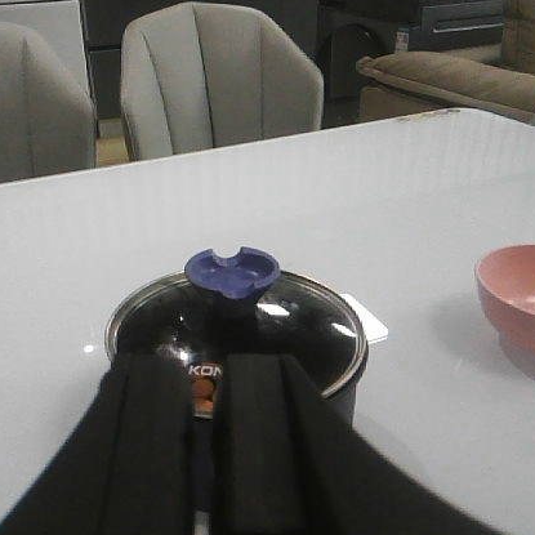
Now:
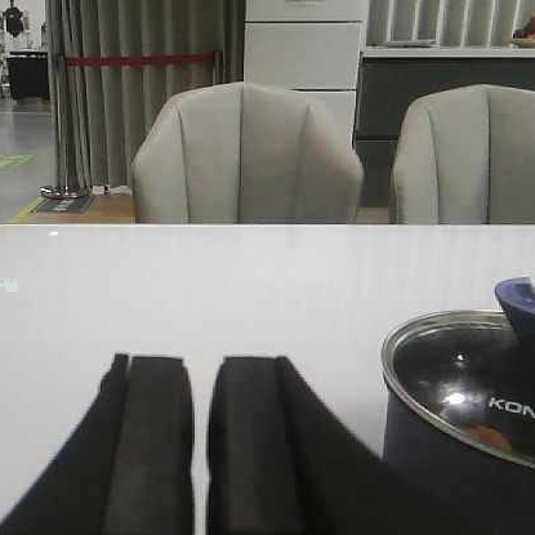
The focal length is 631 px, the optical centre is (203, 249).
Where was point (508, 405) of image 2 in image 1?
[203, 370]
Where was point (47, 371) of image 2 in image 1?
out of view
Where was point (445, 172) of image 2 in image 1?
[169, 93]
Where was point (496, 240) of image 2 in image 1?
[214, 165]
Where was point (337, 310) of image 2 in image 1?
[79, 271]
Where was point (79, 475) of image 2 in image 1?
on the gripper
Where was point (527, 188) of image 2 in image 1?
[241, 99]
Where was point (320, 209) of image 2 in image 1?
[58, 146]
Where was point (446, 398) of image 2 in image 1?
hidden
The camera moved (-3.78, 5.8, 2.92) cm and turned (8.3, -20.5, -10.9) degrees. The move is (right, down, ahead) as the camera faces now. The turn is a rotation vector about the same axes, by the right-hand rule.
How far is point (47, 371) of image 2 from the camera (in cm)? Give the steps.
In image 1: out of view, so can't triangulate
Depth ≈ 53.4 cm
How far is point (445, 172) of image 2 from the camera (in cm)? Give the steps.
In image 1: (169, 93)
Lens distortion: small
With the camera's turn undone = (169, 93) rotated by (-8.3, 20.5, 10.9) degrees = (421, 200)
Parallax in y = 200 − 172 = 28 px
Pixels from centre = 200 − 249 = -49 px
Depth = (focal length × move down − pixels from centre × move ahead) / parallax = (631 × 5.8 − (-49) × 2.92) / 28 = (3659.8 − (-143.08)) / 28 = 3802.88 / 28 = 135.8 cm
